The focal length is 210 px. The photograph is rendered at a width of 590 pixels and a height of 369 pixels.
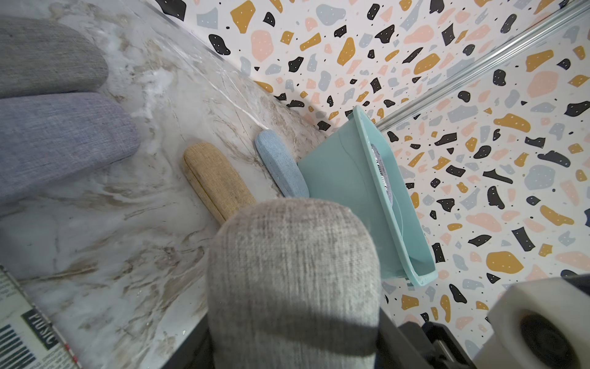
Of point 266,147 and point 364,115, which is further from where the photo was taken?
point 364,115

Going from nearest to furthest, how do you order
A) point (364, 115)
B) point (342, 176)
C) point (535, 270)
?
point (342, 176) < point (364, 115) < point (535, 270)

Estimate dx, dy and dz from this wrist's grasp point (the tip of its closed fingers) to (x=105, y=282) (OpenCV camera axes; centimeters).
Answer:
(-16.4, 2.4, 8.6)

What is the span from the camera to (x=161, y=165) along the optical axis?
0.254 meters

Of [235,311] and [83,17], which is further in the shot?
[83,17]

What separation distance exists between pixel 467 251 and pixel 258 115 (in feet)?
2.147

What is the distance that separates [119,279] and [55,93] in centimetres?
16.0

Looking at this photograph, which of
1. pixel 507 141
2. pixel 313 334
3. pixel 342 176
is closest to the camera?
pixel 313 334

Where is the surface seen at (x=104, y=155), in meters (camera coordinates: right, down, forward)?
(-0.172, -0.032, 0.190)

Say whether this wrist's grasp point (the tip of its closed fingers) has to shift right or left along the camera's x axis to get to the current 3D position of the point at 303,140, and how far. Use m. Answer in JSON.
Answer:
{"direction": "right", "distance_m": 0.033}

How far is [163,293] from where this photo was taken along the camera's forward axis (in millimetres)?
210

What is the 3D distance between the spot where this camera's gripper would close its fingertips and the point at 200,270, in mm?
189

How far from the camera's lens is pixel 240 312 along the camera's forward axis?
0.204ft

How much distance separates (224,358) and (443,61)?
77.8cm

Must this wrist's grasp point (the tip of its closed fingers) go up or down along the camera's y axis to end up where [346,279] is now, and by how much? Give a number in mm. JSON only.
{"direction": "up", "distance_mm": 26}

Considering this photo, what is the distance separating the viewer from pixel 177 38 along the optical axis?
34.8cm

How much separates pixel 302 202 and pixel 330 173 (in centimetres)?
35.5

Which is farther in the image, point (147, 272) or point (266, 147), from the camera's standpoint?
point (266, 147)

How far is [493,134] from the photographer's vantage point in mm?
575

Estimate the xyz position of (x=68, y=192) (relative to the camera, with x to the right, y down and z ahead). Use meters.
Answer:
(-0.199, 0.000, 0.184)

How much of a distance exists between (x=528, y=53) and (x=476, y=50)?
127 millimetres

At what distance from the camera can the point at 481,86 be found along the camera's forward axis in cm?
60.1

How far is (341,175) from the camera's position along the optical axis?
0.393 m

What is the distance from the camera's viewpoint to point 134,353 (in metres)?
0.180

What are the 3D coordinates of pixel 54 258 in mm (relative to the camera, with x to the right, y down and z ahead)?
(-189, 49, 165)

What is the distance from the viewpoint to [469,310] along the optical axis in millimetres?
554

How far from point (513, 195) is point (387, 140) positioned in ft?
1.204
